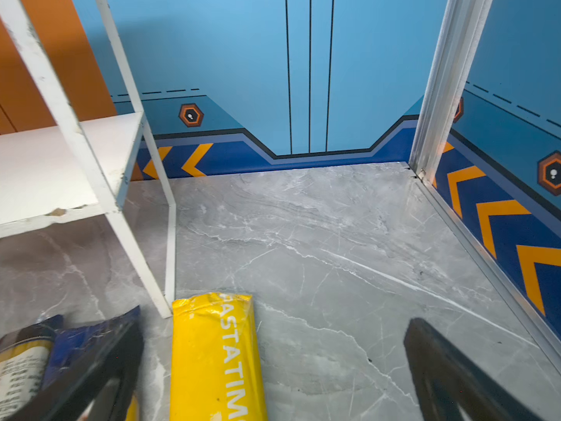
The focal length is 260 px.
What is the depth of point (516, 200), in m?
0.347
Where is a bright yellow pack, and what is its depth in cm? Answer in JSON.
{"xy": [214, 379], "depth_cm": 22.2}
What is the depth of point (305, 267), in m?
0.344
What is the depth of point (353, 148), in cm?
54.1
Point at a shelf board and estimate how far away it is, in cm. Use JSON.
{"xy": [6, 184], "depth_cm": 23.8}
